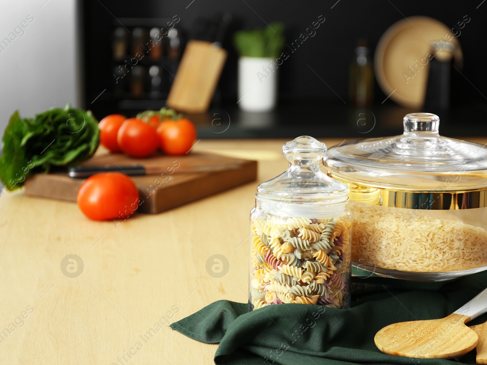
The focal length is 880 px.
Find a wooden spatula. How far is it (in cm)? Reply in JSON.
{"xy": [453, 324], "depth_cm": 84.2}
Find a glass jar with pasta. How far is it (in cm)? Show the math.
Position in the image: (300, 233)
Edge pixels: (297, 303), (305, 136)
Span in the image = sqrt((305 - 297)^2 + (303 - 136)^2) = 167 px
True span: about 15.7 cm
Distance = focal length * true span / span in the image = 880 * 15.7 / 167 = 82.7 cm
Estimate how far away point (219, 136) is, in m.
2.026
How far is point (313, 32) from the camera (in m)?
2.531
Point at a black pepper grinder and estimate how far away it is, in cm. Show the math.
Position in the image: (439, 79)
Edge pixels: (436, 114), (441, 41)
Span in the image = sqrt((441 - 436)^2 + (114 - 41)^2) = 73 px
True span: about 19.6 cm
Distance = focal length * true span / span in the image = 880 * 19.6 / 73 = 236.3 cm
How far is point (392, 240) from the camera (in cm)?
86.0
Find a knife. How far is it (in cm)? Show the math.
Position in the image: (143, 169)
Edge pixels: (69, 171), (239, 166)
Span in the image = sqrt((239 - 69)^2 + (171 - 166)^2) = 170 px
True span: about 25.8 cm
Distance = focal length * true span / span in the image = 880 * 25.8 / 170 = 133.6 cm
